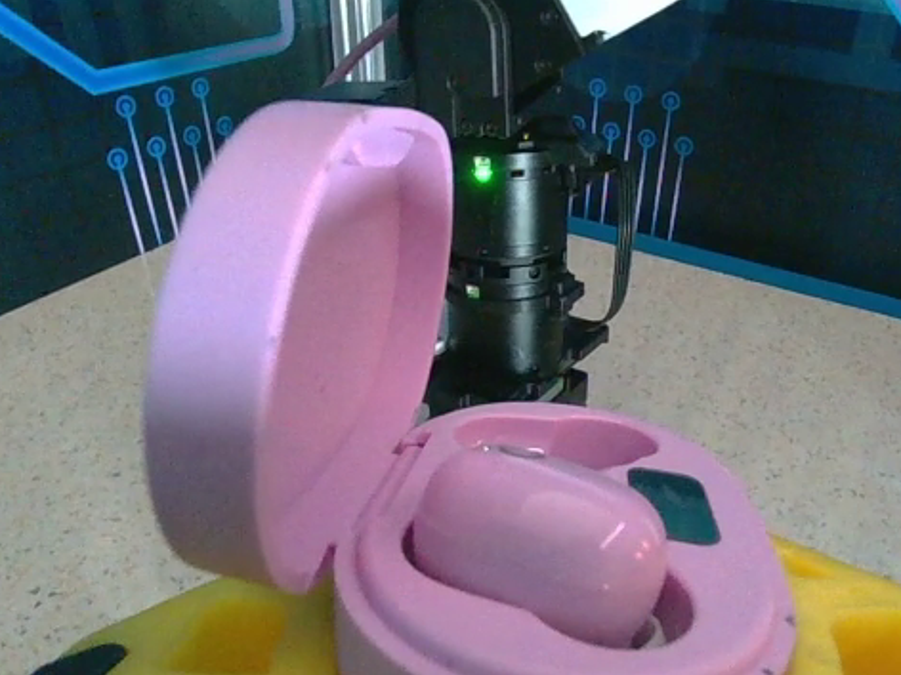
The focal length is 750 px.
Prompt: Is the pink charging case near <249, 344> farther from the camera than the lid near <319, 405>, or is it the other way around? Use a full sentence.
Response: Comparing the lid near <319, 405> and the pink charging case near <249, 344>, the more distant object is the lid.

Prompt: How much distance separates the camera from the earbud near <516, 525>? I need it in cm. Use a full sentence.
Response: From the lens, the earbud near <516, 525> is about 5.6 centimetres away.

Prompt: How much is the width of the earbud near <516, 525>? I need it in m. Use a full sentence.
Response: The earbud near <516, 525> measures 0.012 metres across.

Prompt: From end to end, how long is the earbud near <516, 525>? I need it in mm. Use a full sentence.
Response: From one end to the other, the earbud near <516, 525> is roughly 20 millimetres.

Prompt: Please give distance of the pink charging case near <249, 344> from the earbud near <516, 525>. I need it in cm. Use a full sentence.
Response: The earbud near <516, 525> lies at a distance from the pink charging case near <249, 344> of about 2.4 centimetres.

